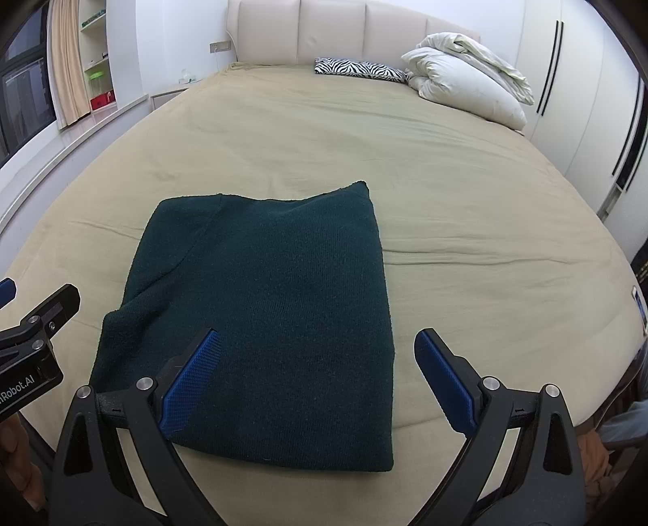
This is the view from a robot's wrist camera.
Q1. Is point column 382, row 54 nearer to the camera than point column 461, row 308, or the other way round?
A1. Point column 461, row 308, it seems.

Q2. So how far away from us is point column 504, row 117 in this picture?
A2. It's roughly 864 millimetres from the lens.

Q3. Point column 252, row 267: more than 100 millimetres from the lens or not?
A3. yes

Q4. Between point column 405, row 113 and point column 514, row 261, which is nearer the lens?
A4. Point column 514, row 261, by the look of it.

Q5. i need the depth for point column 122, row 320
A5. The depth is 170 millimetres.

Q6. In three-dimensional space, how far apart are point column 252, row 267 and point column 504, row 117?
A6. I get 1395 millimetres.

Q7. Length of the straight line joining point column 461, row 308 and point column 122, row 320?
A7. My estimate is 344 millimetres.

